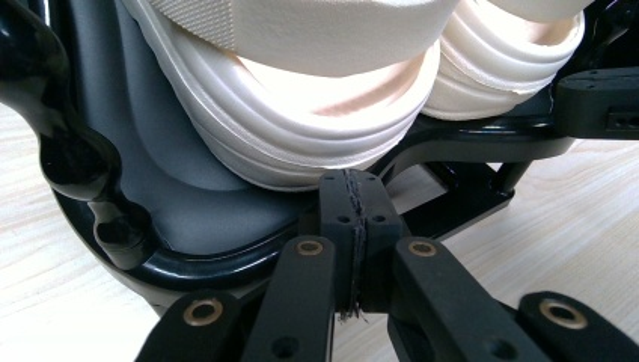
<question>Checking: how far is the small black rack at (68,151) from my camera right now?</question>
<answer>7.4 centimetres</answer>
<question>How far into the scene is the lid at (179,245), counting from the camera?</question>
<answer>no lid visible</answer>
<question>which one closer to camera, the spot at pixel (116,237) or the spot at pixel (617,266)?</question>
<answer>the spot at pixel (116,237)</answer>
